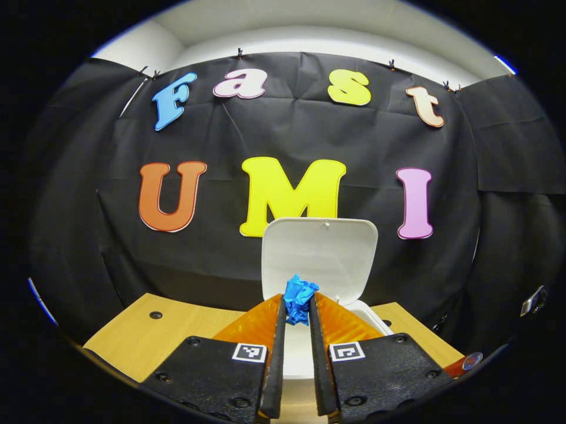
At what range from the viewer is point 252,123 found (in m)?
0.615

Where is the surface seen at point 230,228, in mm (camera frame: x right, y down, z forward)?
(-184, 63, 638)

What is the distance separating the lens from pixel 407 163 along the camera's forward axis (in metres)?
0.549

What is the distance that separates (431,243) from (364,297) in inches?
14.11

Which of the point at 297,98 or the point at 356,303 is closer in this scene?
the point at 356,303

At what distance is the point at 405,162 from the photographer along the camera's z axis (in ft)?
1.813

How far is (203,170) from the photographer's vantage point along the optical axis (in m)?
0.618

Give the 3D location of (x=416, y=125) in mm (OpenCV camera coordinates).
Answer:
(512, -395, 533)

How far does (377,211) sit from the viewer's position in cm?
57.9

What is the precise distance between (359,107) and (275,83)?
0.356 metres

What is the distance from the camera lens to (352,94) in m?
0.595

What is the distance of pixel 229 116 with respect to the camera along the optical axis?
0.607 m

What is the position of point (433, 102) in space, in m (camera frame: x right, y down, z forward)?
(0.635, -0.561, 0.484)

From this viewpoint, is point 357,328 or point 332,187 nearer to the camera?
point 357,328

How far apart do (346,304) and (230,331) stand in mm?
288

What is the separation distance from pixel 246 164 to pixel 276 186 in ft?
0.442

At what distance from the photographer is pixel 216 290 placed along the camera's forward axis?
0.654 m

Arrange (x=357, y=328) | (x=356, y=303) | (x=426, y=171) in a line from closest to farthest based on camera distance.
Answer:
(x=357, y=328) → (x=356, y=303) → (x=426, y=171)

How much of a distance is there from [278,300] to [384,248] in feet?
1.831

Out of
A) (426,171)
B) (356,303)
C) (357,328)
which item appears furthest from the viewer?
(426,171)

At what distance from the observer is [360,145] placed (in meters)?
0.615

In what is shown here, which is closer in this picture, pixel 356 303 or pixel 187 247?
pixel 356 303

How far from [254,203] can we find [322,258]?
0.403 m
